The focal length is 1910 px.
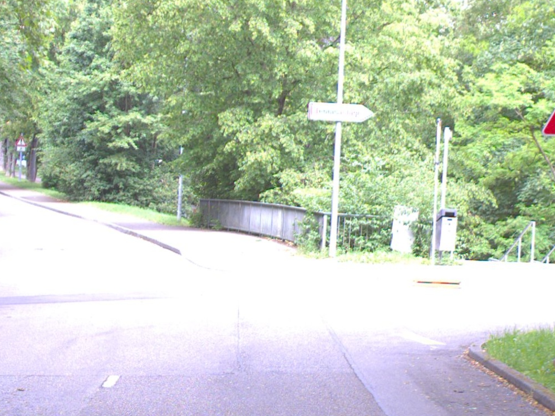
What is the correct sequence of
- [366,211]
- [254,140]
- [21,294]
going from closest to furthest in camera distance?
[21,294] < [366,211] < [254,140]

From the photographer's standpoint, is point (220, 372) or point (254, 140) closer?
point (220, 372)

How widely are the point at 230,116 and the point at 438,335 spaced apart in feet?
122

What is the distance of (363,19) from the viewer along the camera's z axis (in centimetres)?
6345

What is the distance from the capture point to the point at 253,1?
5537 centimetres

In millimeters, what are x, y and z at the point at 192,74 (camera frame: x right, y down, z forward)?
(-2647, -4130, 59646)

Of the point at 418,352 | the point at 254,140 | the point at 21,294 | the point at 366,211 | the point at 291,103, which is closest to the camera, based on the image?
the point at 418,352

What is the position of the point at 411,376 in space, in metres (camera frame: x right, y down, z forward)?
(1.24, 1.56, 17.61)

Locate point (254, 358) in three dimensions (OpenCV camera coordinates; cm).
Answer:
(-23, 150, 1917)

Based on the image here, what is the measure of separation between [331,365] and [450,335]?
5.25 metres

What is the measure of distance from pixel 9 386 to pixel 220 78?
1841 inches

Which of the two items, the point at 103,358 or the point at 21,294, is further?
the point at 21,294

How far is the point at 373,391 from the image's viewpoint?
16255mm

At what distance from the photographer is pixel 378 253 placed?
40.9 meters

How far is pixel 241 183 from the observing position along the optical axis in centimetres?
6275

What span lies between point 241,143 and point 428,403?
41778 mm

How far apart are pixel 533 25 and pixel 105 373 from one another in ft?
169

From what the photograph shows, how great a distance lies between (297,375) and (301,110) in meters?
39.6

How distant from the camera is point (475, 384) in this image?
672 inches

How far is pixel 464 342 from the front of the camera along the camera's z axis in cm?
2230

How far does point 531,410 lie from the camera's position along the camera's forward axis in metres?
14.9

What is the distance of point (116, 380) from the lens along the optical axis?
16.8 m
